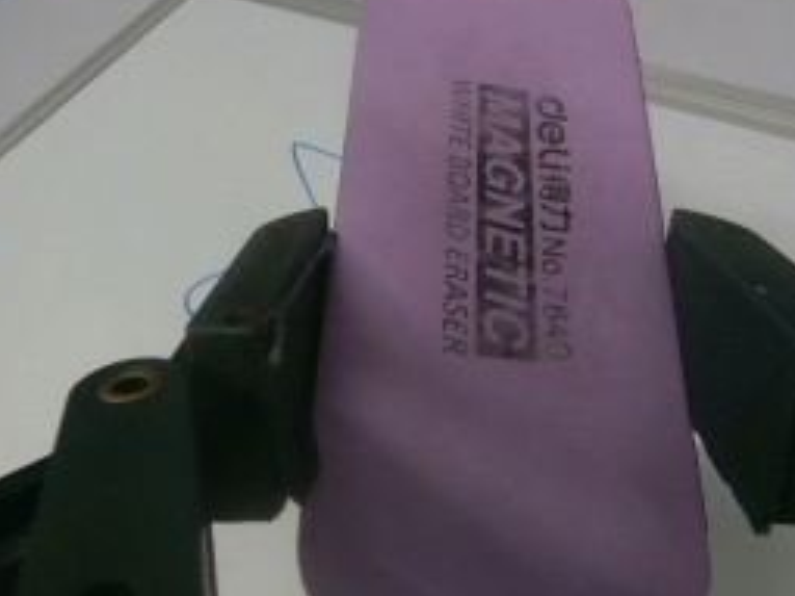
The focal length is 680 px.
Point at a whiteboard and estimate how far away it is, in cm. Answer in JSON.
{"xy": [51, 273], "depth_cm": 26.6}
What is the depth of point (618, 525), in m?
0.080
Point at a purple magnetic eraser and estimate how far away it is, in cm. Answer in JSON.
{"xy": [509, 485], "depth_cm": 8.1}
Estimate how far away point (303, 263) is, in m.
0.086
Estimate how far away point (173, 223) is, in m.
0.267
